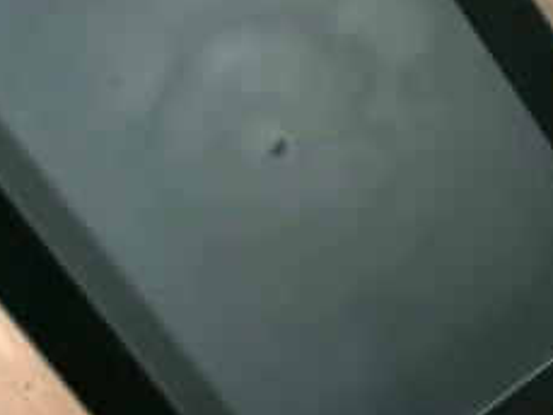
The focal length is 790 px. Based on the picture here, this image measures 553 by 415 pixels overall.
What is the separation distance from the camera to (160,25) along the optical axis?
0.979 ft

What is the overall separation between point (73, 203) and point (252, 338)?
0.076 metres

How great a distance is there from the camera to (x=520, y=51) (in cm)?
27.6

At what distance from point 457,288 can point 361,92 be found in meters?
0.079

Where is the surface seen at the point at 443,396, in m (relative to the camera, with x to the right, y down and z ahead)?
(0.061, 0.071, 0.284)

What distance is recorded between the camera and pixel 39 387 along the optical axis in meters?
0.297

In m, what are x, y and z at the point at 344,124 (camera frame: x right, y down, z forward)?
(0.025, -0.030, 0.291)

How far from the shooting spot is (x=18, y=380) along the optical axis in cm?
29.9

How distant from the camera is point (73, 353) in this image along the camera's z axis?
10.87 inches

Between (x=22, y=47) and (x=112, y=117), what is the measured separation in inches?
1.44

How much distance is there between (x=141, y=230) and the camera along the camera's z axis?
296mm

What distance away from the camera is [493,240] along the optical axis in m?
0.285

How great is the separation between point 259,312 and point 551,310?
0.109 metres

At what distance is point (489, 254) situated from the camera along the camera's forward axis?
28.5cm

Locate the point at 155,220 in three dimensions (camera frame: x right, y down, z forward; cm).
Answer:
(-4.0, 0.5, 29.5)

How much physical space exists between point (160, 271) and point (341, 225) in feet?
0.215

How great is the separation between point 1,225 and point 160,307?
57 millimetres

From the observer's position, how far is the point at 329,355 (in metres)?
0.288
